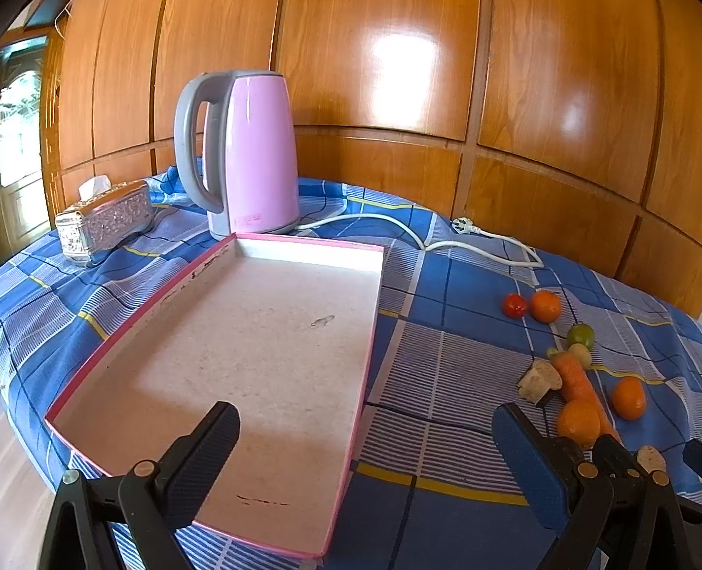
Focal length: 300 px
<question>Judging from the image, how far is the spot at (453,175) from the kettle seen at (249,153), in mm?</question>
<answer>346 millimetres.</answer>
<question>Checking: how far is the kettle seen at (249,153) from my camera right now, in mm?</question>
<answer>350 millimetres.</answer>
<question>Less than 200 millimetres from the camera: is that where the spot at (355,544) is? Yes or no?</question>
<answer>Yes.</answer>
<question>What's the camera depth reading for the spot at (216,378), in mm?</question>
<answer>190 millimetres.</answer>
